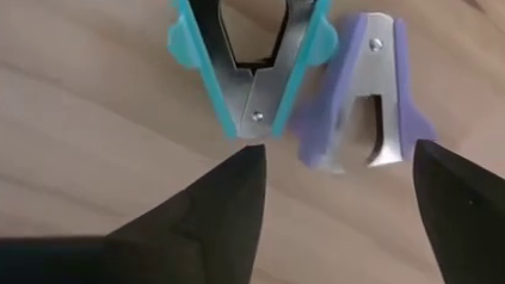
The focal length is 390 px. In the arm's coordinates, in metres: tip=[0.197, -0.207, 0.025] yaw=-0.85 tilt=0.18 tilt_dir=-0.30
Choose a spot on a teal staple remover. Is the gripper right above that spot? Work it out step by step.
Teal staple remover: at (253, 88)
Spot straight below the gripper: (327, 127)
Offset right in the picture ≈ -0.024 m
Offset up in the picture ≈ 0.015 m
Picture right, in the arm's axes = (cos(yaw), sin(yaw)) = (cos(-0.85), sin(-0.85)) = (0.660, -0.751)
Picture up, in the arm's axes = (-sin(yaw), cos(yaw)) = (0.751, 0.660)
Move = offset right × picture right + offset up × picture up = -0.024 × (0.660, -0.751) + 0.015 × (0.751, 0.660) = (-0.005, 0.028) m
Goal = tip + move = (0.197, -0.207) + (-0.005, 0.028) = (0.192, -0.179) m
Length of the move = √((-0.005)² + 0.028²) = 0.028 m
Lined up (within 0.02 m)? 0.028 ≥ 0.02, so no
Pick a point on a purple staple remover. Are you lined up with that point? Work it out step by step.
Purple staple remover: at (367, 71)
Spot straight below the gripper: (327, 127)
Offset right in the picture ≈ 0.014 m
Offset up in the picture ≈ 0.018 m
Picture right, in the arm's axes = (cos(yaw), sin(yaw)) = (cos(-0.85), sin(-0.85)) = (0.660, -0.751)
Picture up, in the arm's axes = (-sin(yaw), cos(yaw)) = (0.751, 0.660)
Move = offset right × picture right + offset up × picture up = 0.014 × (0.660, -0.751) + 0.018 × (0.751, 0.660) = (0.023, 0.001) m
Goal = tip + move = (0.197, -0.207) + (0.023, 0.001) = (0.220, -0.206) m
Length of the move = √(0.023² + 0.001²) = 0.023 m
Lined up (within 0.02 m)? 0.023 ≥ 0.02, so no
